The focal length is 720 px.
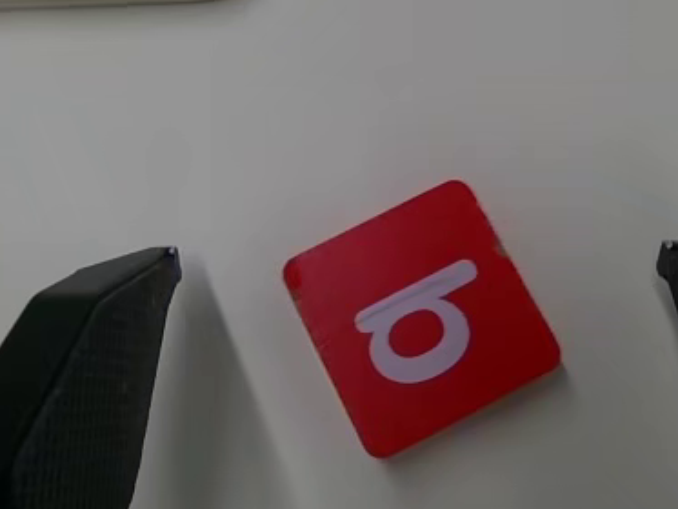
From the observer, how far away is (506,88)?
5.05 inches

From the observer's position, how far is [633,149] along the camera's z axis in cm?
12.5

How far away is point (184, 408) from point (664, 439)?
75mm

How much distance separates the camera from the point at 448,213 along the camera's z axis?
111 millimetres

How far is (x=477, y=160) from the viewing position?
0.124m

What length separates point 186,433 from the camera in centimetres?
11.7

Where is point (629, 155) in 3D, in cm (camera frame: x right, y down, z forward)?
(5.1, -1.7, 12.5)

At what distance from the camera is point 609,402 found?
11.3 centimetres

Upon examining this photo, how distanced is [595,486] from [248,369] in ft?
0.186

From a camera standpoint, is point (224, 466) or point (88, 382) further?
point (224, 466)

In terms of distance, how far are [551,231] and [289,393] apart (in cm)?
5.1

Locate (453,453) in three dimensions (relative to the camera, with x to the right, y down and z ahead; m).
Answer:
(0.018, 0.031, 0.114)

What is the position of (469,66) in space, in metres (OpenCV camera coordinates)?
(0.024, -0.035, 0.130)

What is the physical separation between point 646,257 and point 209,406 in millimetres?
76

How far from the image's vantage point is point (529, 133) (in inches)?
4.93

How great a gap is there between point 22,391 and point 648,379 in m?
0.091

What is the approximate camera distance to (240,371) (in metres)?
0.118

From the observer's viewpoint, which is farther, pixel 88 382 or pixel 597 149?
pixel 597 149

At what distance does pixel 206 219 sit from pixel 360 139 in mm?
30

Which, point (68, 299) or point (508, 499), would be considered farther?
point (508, 499)

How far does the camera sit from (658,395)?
11.3 centimetres
